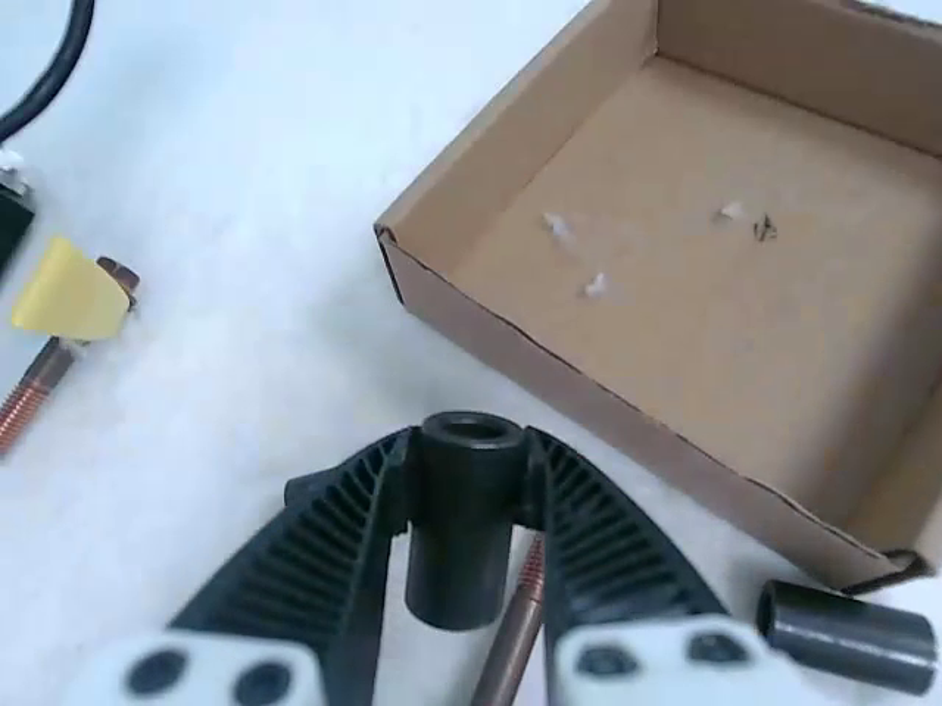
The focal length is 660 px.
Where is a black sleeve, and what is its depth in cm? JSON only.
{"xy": [459, 528], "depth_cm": 11.8}
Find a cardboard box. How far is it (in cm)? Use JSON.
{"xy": [617, 408], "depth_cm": 16.4}
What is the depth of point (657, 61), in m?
0.254
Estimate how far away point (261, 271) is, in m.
0.238
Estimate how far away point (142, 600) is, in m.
0.185
